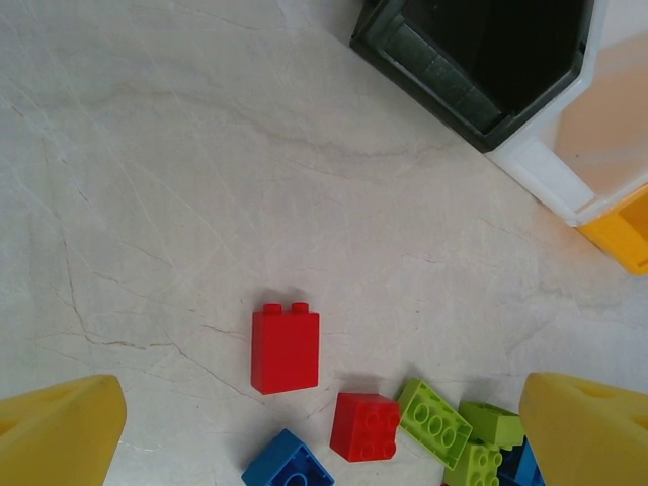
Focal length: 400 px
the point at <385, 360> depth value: 25 cm
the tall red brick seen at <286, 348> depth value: 20 cm
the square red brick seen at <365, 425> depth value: 22 cm
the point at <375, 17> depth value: 20 cm
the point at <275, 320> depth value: 20 cm
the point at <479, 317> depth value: 30 cm
